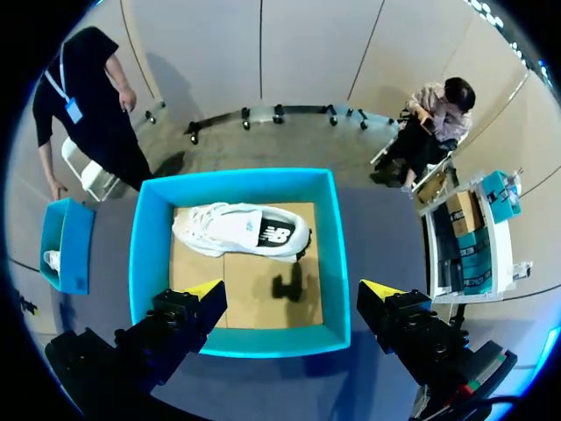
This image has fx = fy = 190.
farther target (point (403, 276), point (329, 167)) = point (329, 167)
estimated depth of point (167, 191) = 0.32m
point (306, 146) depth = 1.48m
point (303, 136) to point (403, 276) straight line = 1.41m
